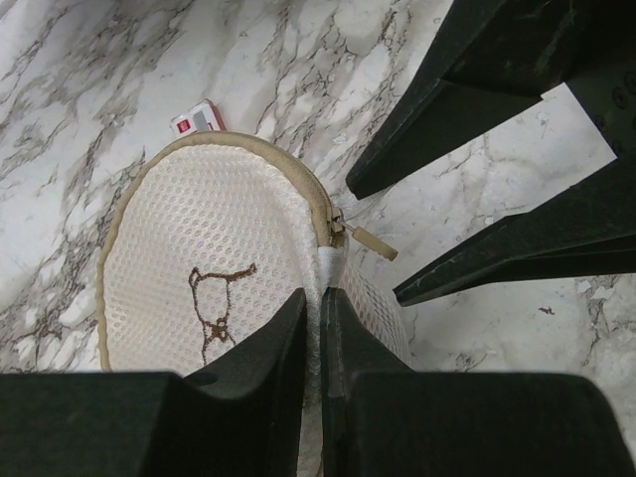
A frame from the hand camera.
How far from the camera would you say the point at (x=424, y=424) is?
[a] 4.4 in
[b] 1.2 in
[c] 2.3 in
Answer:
[b] 1.2 in
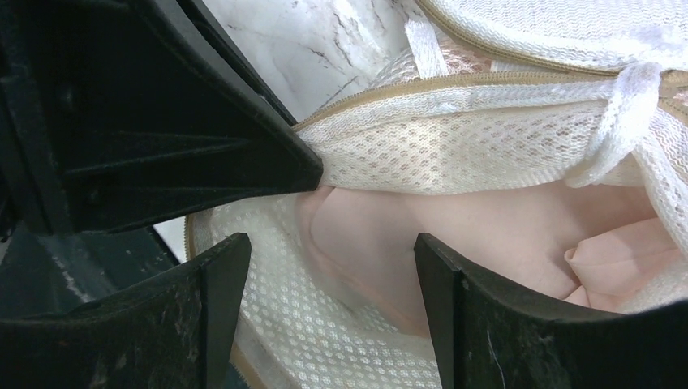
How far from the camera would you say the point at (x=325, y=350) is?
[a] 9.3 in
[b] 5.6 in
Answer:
[b] 5.6 in
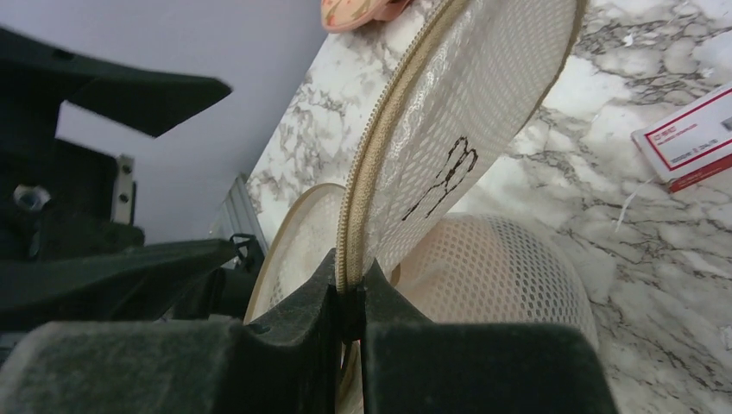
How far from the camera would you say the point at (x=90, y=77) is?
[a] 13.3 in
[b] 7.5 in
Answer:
[b] 7.5 in
